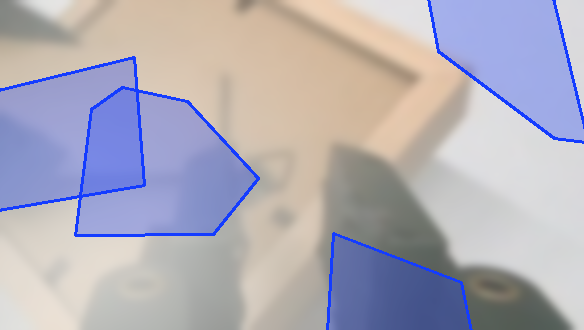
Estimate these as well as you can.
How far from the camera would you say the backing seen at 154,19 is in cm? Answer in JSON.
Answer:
{"estimate_cm": 18.4}
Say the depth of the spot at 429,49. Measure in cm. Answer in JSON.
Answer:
{"estimate_cm": 15.9}
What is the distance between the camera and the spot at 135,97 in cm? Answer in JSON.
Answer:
{"estimate_cm": 15.5}
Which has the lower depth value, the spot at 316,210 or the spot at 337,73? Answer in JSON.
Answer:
{"estimate": "spot at 316,210"}
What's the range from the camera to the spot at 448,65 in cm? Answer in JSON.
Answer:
{"estimate_cm": 15.5}
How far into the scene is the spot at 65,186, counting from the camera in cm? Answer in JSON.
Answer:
{"estimate_cm": 15.6}
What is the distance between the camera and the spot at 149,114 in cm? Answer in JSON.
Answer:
{"estimate_cm": 15.4}
